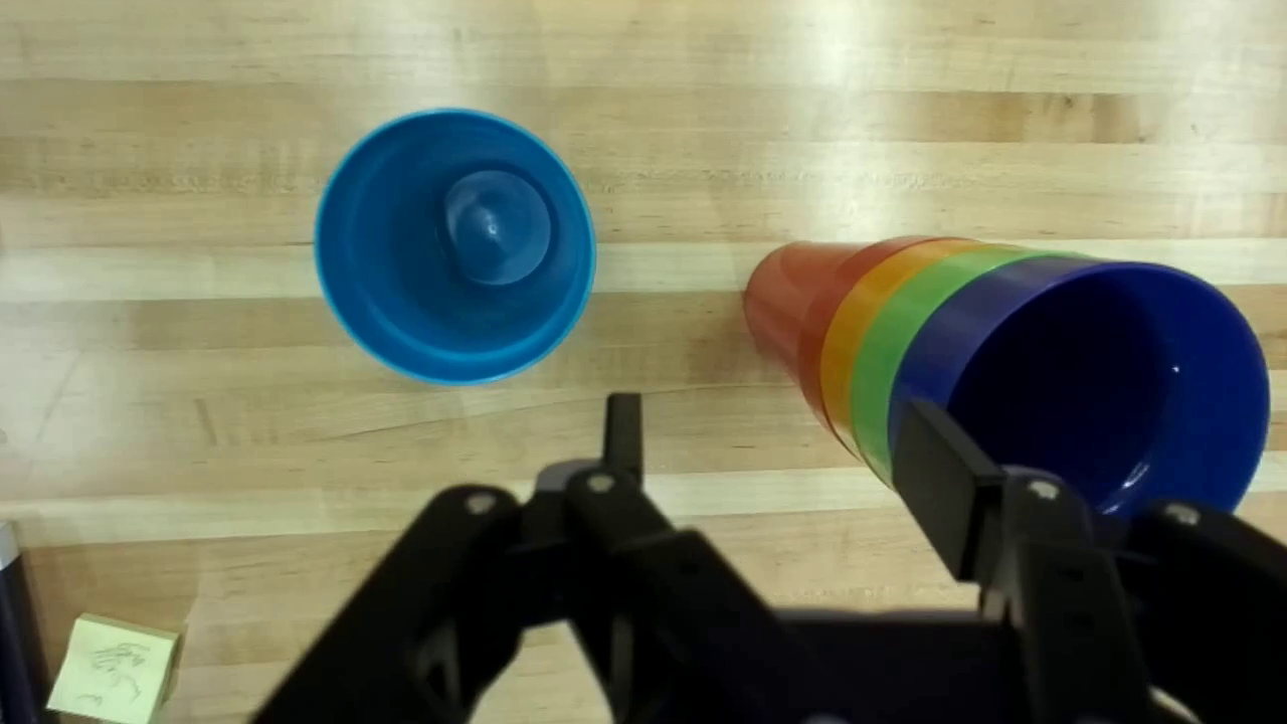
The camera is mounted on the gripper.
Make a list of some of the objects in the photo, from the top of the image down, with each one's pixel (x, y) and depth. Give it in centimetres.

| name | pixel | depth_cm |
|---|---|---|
| dark blue cup | [452, 246] | 37.6 |
| red cup | [778, 296] | 32.6 |
| red cup | [823, 305] | 26.4 |
| orange cup | [854, 316] | 23.7 |
| green cup | [885, 346] | 21.3 |
| dark blue cup | [1133, 384] | 21.8 |
| yellow sticky note pad | [111, 671] | 40.1 |

